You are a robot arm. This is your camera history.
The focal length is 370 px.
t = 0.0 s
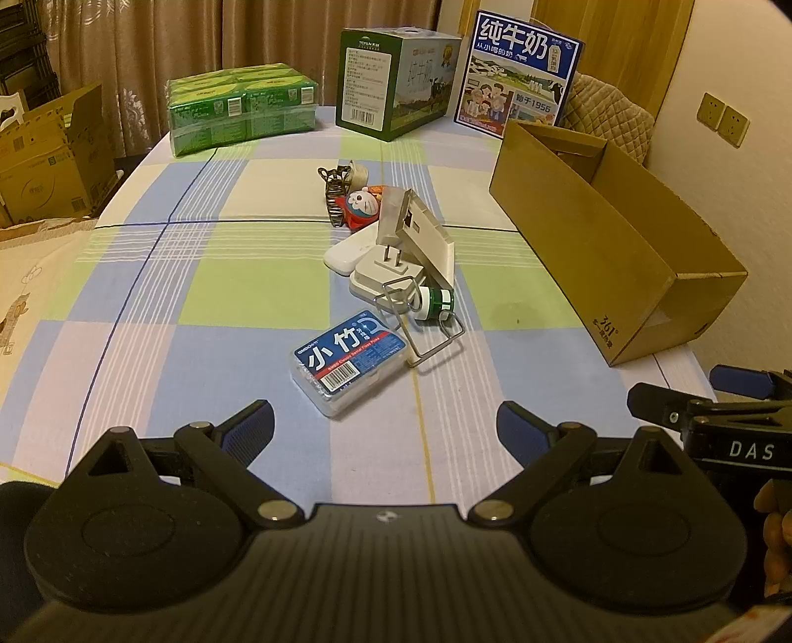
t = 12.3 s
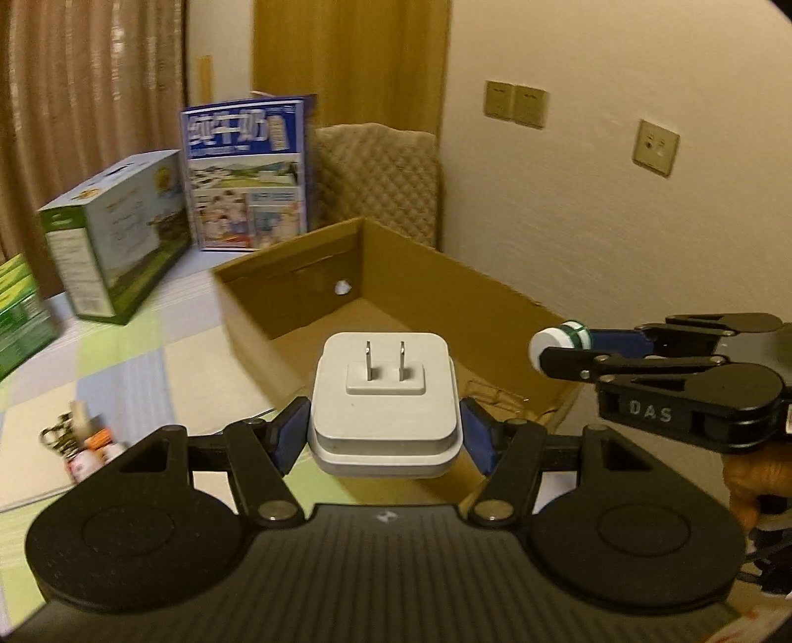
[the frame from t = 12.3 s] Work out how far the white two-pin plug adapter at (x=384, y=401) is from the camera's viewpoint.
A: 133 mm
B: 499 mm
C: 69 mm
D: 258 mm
A

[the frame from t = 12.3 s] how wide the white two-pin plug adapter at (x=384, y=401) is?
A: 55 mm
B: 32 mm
A

